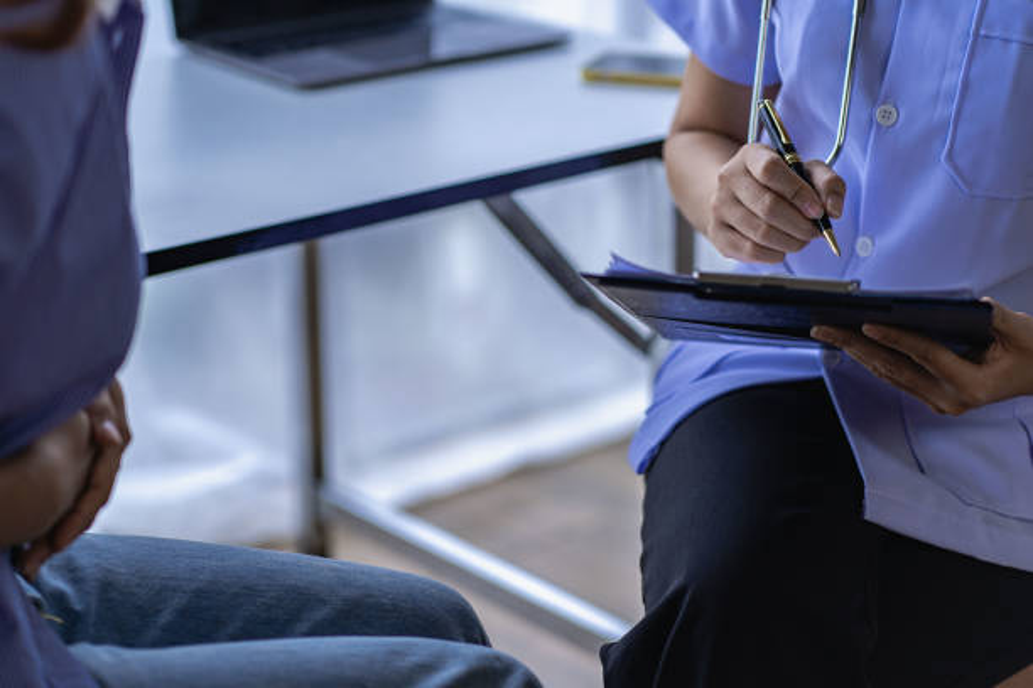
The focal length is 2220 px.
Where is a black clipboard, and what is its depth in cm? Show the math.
Position in the image: (785, 307)
Edges: (583, 274), (988, 321)
Size in pixels = √((988 − 583)² + (321 − 274)²) = 408 px
Real size ≈ 31.3 cm
Depth = focal length × real size / size in pixels = 2220 × 31.3 / 408 = 170.3 cm
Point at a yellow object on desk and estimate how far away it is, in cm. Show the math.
Position in the image: (637, 69)
Edges: (584, 68), (684, 69)
Size in pixels = √((684 − 584)² + (69 − 68)²) = 100 px
Real size ≈ 10.6 cm
Depth = focal length × real size / size in pixels = 2220 × 10.6 / 100 = 235.3 cm
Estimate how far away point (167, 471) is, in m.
2.904
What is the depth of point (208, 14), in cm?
240.7
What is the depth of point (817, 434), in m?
1.891
